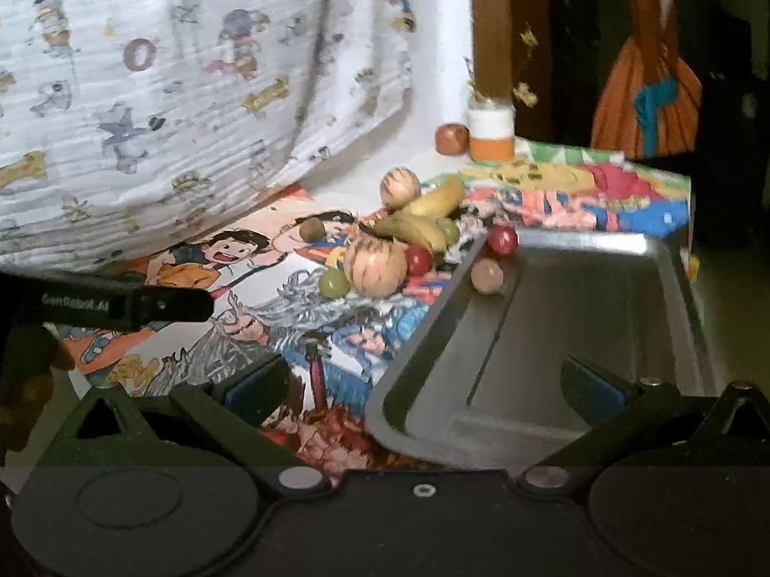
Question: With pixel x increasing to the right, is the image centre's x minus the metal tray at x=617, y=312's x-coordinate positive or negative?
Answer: negative

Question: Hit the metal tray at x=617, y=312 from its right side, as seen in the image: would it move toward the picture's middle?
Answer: yes

